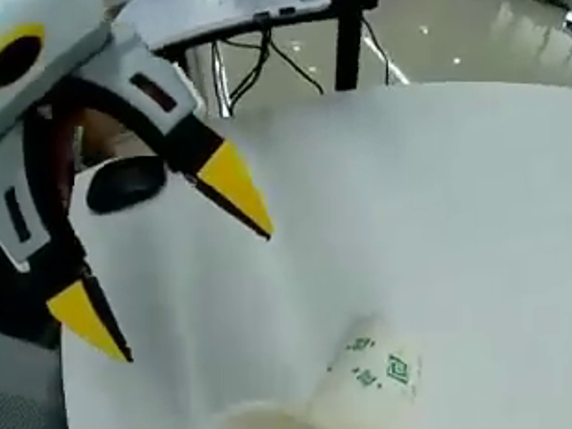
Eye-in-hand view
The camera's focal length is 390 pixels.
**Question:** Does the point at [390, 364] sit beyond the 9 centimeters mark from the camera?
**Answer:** yep

